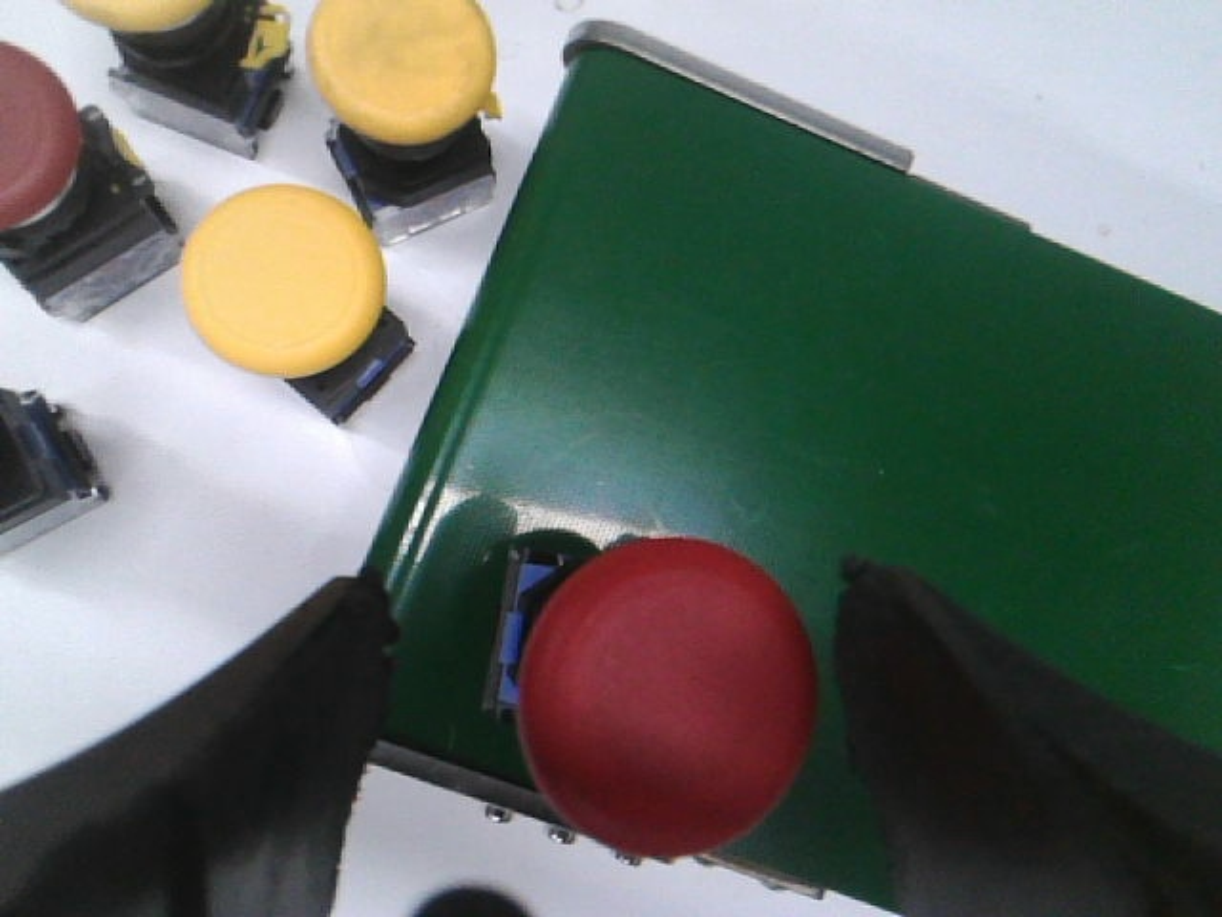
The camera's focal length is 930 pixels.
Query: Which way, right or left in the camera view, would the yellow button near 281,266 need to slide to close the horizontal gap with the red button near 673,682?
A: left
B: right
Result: B: right
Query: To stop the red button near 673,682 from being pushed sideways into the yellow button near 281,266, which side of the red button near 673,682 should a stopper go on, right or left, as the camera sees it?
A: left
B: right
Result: A: left
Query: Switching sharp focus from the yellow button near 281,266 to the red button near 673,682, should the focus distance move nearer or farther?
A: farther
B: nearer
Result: B: nearer
